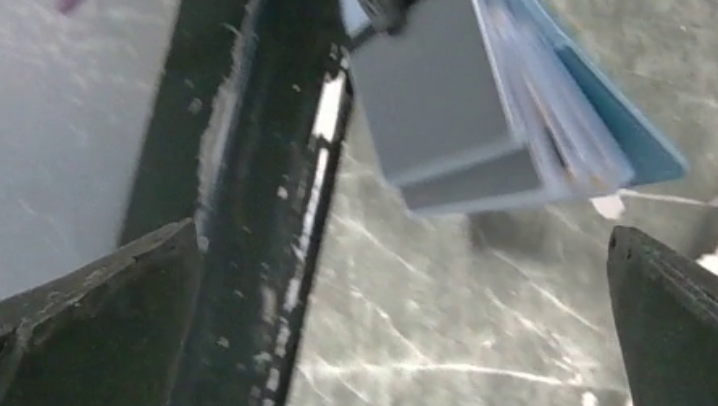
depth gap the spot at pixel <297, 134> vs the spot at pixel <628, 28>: 6.9 centimetres
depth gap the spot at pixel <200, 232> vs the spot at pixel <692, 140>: 10.1 centimetres
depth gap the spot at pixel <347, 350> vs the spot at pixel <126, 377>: 20.3 centimetres
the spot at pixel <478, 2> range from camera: 18.6 centimetres
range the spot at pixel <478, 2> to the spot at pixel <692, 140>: 13.3 centimetres
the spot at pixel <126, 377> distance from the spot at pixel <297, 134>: 24.3 centimetres
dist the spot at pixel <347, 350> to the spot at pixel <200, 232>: 10.1 centimetres
